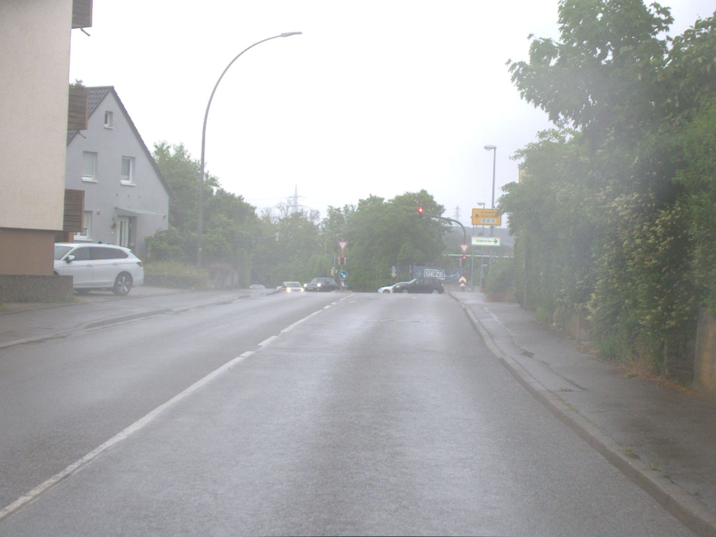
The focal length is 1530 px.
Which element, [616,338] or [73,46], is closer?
[616,338]

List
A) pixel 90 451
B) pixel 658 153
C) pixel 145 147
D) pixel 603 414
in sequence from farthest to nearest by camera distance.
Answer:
1. pixel 145 147
2. pixel 658 153
3. pixel 603 414
4. pixel 90 451

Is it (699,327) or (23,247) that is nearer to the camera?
(699,327)

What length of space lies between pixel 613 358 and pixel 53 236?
20893mm

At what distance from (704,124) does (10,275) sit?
23.2 metres

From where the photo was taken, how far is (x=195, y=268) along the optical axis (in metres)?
56.6

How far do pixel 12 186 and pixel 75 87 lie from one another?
3.27 meters

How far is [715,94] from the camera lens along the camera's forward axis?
16974 mm

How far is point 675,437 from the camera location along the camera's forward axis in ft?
39.4

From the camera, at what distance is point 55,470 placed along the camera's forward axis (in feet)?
34.2

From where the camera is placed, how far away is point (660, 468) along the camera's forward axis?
33.7 ft

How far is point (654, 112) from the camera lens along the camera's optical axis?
17.9m

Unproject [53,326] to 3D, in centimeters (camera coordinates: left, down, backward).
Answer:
(556, 105, -2802)

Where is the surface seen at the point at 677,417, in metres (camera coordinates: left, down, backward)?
(-2.85, 1.32, -13.64)

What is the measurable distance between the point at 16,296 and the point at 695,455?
23.2 meters

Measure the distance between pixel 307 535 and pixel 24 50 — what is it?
103 feet

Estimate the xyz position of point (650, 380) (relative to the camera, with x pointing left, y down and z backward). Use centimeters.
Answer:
(-335, 127, -1750)

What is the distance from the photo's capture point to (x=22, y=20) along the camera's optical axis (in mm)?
37863

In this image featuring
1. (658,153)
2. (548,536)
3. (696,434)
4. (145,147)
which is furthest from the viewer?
(145,147)

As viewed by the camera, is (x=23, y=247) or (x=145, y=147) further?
(x=145, y=147)

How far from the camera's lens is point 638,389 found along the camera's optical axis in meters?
16.3

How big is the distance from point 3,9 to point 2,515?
3035cm

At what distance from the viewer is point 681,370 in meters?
17.1
